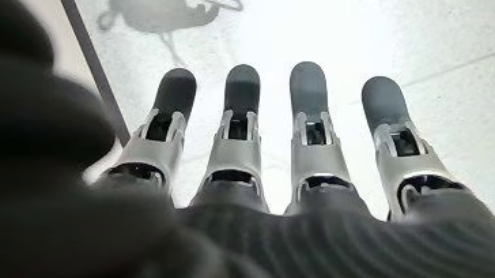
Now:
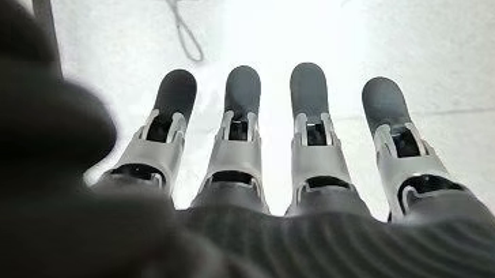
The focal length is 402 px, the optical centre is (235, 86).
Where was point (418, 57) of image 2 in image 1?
[456, 5]
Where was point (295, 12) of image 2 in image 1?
out of view
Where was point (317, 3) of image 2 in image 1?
out of view
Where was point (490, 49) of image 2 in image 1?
out of view
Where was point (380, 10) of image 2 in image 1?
out of view
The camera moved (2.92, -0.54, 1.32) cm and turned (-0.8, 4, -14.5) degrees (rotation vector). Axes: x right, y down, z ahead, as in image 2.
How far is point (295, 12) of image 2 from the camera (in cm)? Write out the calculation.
Match in image 1: out of view, so can't triangulate
Depth by eye ≈ 53.9 cm
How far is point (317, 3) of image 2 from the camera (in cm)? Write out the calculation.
Match in image 1: out of view, so can't triangulate
Depth by eye ≈ 53.7 cm
